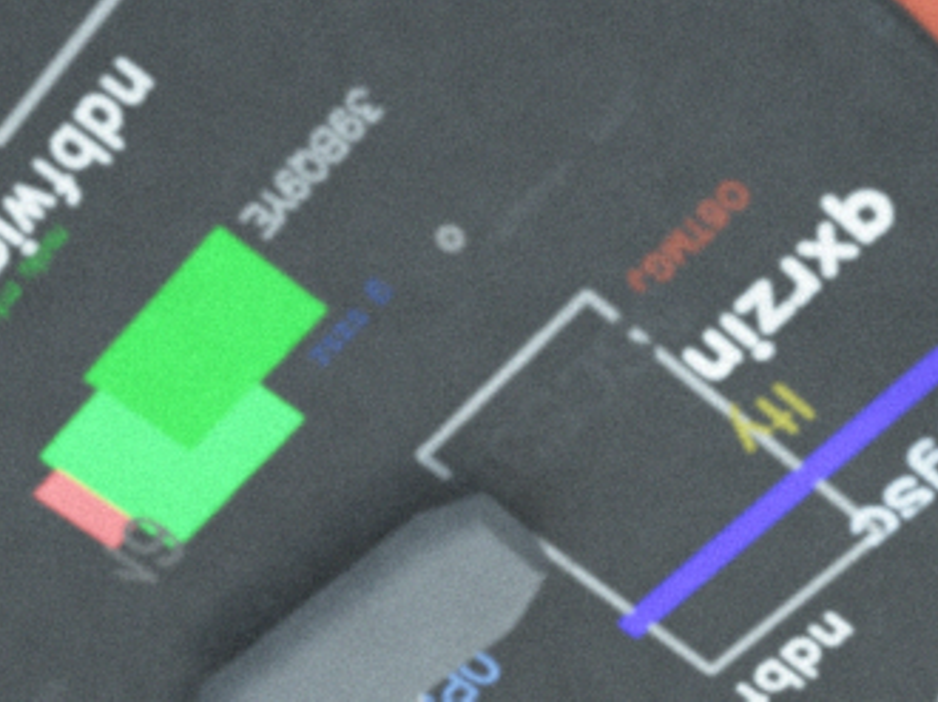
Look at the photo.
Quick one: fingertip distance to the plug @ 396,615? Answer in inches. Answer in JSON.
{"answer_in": 0.2}

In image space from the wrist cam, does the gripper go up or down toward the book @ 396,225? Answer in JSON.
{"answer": "up"}

